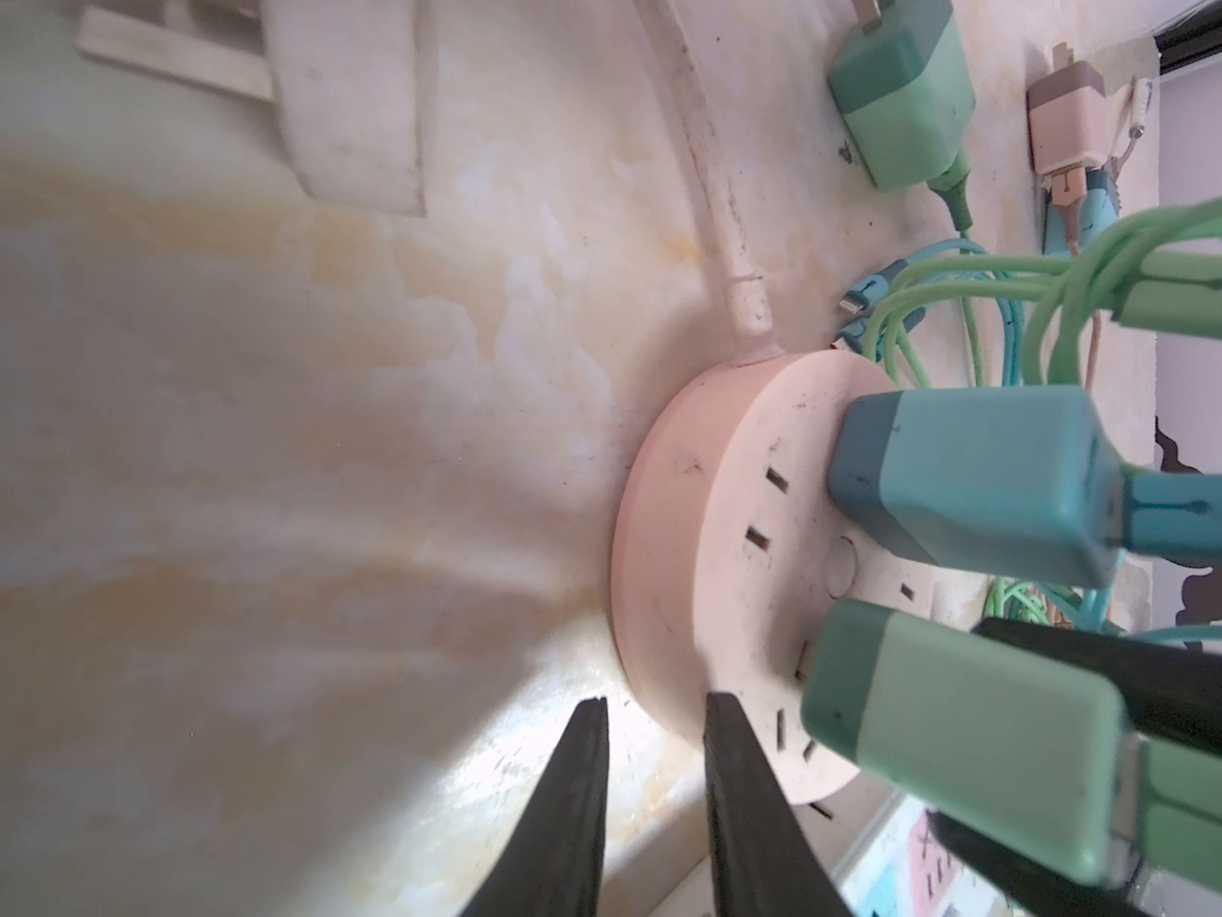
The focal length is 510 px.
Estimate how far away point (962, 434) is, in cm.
10.1
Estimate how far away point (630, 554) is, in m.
0.112
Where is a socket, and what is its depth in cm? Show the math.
Position in the image: (734, 558)
Edge pixels: (688, 739), (865, 360)
Apparent size = sqrt((865 - 688)^2 + (739 - 360)^2) = 418 px
True size ≈ 9.1 cm
Depth = focal length * true size / apparent size = 510 * 9.1 / 418 = 11.1 cm
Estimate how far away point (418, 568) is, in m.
0.093
